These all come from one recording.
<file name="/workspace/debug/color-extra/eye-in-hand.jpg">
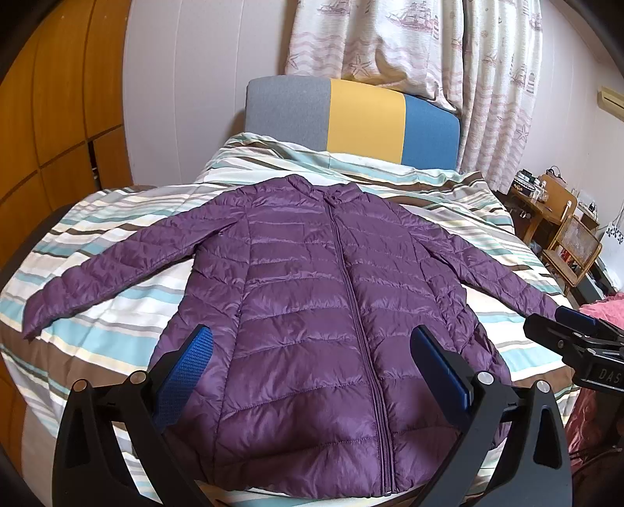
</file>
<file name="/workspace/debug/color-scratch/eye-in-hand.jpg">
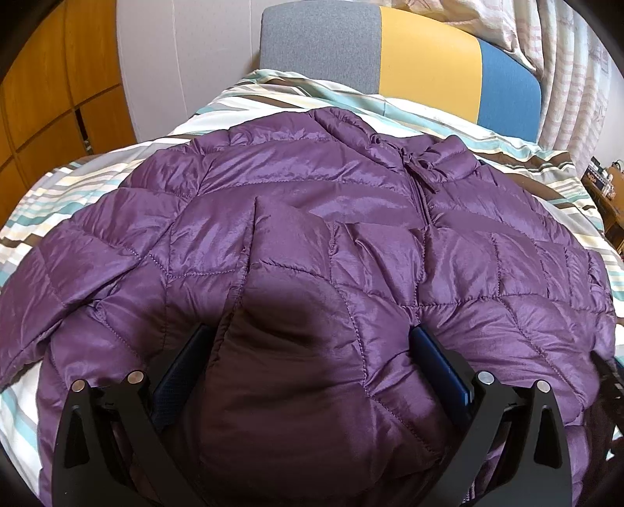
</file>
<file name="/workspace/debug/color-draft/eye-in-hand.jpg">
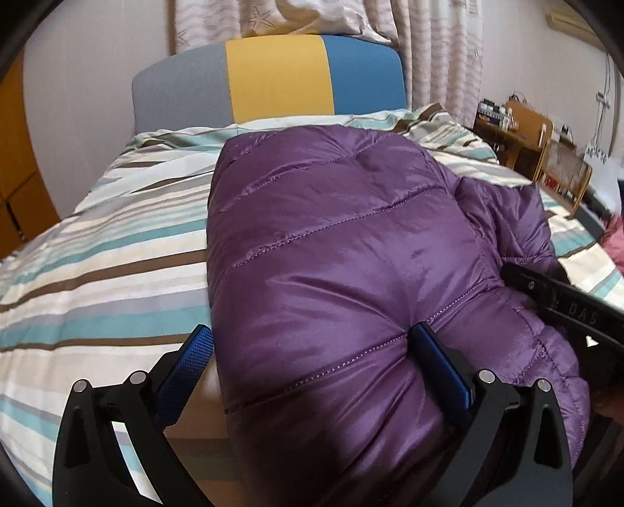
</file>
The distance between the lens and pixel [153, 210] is 0.27 meters.
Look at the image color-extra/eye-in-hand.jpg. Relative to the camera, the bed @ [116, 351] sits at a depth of 0.21 meters.
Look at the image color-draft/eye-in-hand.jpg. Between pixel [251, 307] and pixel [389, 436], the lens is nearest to pixel [389, 436].
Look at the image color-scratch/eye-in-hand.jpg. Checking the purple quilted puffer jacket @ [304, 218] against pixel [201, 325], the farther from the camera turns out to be the purple quilted puffer jacket @ [304, 218].
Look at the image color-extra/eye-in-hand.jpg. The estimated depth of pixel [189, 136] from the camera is 1.22 meters.
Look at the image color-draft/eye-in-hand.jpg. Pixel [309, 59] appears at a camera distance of 0.67 meters.
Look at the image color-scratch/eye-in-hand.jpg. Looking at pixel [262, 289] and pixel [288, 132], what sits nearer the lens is pixel [262, 289].
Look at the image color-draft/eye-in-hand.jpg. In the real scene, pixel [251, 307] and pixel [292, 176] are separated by 0.08 meters, point to point.
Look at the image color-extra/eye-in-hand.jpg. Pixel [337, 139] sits 1.00 meters from the camera.
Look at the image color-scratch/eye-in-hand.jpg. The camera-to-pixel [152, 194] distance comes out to 0.14 meters.
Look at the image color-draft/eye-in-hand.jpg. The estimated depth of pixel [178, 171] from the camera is 0.40 meters.
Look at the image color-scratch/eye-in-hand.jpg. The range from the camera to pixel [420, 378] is 0.08 meters.
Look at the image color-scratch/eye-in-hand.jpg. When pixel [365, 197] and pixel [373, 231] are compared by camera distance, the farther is pixel [365, 197].
